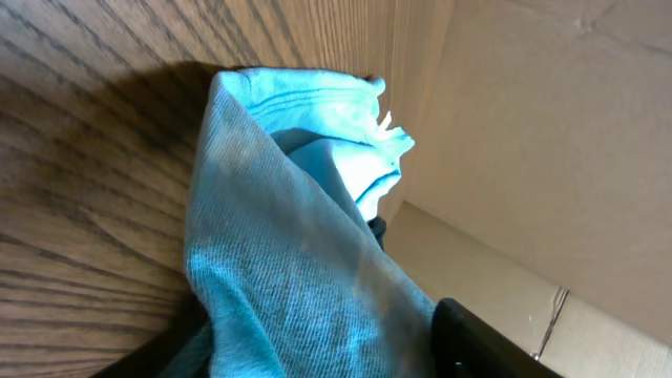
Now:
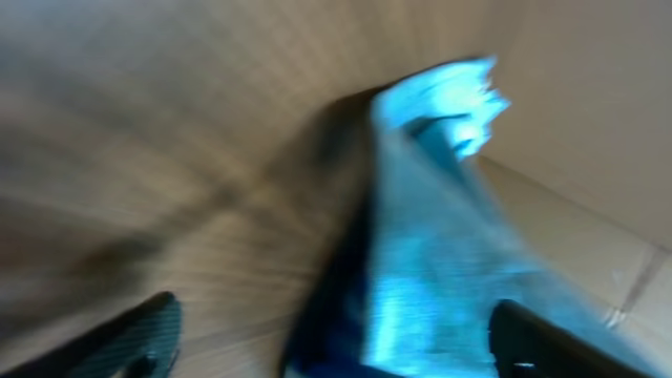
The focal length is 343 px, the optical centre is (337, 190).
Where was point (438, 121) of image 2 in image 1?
[327, 139]
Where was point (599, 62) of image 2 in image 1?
[498, 108]
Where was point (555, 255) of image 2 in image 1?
[477, 301]
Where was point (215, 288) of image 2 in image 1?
out of view
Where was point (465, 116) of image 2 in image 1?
[366, 145]
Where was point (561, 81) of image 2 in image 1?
[468, 126]
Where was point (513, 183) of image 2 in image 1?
[436, 229]
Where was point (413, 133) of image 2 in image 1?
[289, 147]
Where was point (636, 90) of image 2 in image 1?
[532, 136]
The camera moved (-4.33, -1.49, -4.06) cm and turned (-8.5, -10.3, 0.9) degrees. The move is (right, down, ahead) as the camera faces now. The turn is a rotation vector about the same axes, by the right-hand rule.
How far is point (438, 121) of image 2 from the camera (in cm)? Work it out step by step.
In image 1: (327, 139)
Lens distortion: small
With the camera's turn undone = (327, 139) rotated by (8.5, 10.3, -0.9) degrees = (389, 84)
Shift in x = 389 - 438 = -49 px
Pixels from centre = 389 - 337 = 52 px
Depth = (focal length * move right - pixels from centre * move ahead) / shift = (343 * (-4.33) - 52 * (-4.06)) / (-49) = (-1485.19 - (-211.12)) / (-49) = -1274.07 / (-49) = 26.0 cm
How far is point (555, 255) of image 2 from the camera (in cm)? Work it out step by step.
In image 1: (477, 301)
Lens distortion: small
With the camera's turn undone = (477, 301) rotated by (8.5, 10.3, -0.9) degrees = (550, 252)
Shift in x = 550 - 555 = -5 px, too small to triangulate
Depth: about 87.6 cm
